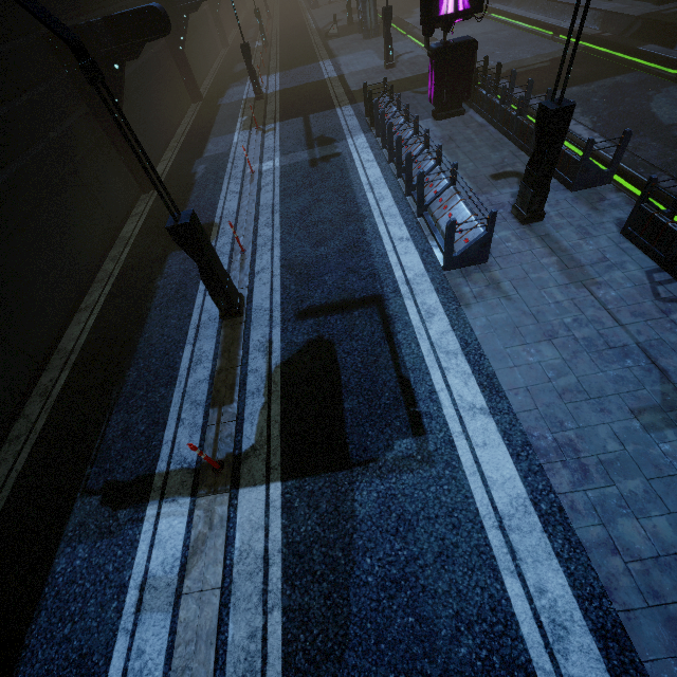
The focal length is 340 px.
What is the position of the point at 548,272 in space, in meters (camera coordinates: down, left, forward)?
(-1.41, -4.48, 7.23)

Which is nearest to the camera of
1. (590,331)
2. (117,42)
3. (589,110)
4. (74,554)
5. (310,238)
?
(74,554)

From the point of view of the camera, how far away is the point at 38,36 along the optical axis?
9.86 metres

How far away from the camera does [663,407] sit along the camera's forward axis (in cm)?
510

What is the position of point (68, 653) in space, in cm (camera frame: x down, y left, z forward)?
(413, 355, 444)

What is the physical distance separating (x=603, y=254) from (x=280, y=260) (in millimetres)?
7507

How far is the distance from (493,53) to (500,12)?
28.6 feet

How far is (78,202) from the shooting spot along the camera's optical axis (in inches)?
409

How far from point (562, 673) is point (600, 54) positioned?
25.5m

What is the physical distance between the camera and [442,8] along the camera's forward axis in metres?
11.0

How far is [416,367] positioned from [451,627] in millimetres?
3680

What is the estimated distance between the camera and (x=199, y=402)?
21.9 ft

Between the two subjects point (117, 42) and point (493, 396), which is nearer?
point (493, 396)

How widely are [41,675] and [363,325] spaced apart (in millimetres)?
6927

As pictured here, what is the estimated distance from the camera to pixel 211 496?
17.7 ft

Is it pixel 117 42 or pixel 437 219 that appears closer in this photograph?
pixel 437 219

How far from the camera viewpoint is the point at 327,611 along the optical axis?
4.25 m

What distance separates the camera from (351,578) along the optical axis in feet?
14.5

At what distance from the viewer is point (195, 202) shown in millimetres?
12367

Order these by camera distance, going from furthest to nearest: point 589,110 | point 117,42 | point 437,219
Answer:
1. point 589,110
2. point 117,42
3. point 437,219

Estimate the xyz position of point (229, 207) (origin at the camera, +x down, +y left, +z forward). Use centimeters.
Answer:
(-450, 377, 1165)

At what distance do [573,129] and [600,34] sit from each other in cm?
1175

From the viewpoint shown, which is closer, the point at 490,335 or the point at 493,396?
the point at 493,396
